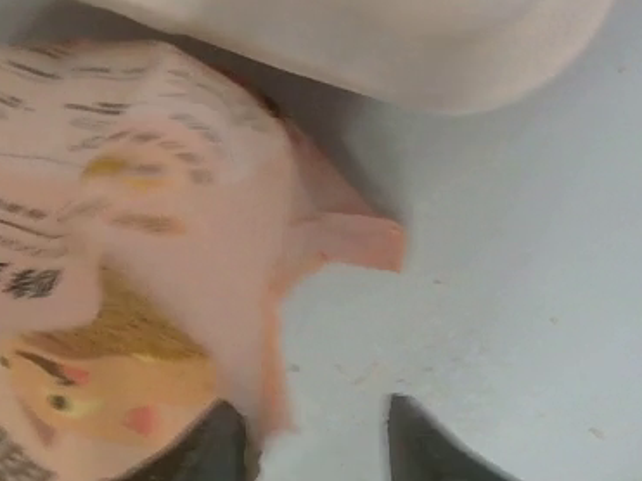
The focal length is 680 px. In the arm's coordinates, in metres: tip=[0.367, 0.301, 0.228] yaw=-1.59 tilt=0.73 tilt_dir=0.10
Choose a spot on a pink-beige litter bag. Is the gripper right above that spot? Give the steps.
Pink-beige litter bag: at (30, 251)
Spot straight below the gripper: (362, 296)
Gap right in the image ≈ -0.066 m
Gap up in the image ≈ 0.034 m
Image right, in the arm's axes = (cos(yaw), sin(yaw)) = (cos(-1.59), sin(-1.59)) = (-0.019, -1.000)
Image up, in the arm's axes = (-sin(yaw), cos(yaw)) = (1.000, -0.019)
Move = gap right × image right + gap up × image up = -0.066 × (-0.019, -1.000) + 0.034 × (1.000, -0.019) = (0.035, 0.065) m
Target = tip + move = (0.367, 0.301) + (0.035, 0.065) = (0.402, 0.366) m
Length of the move = √(0.035² + 0.065²) = 0.074 m
Lined up (within 0.02 m)? 0.074 ≥ 0.02, so no
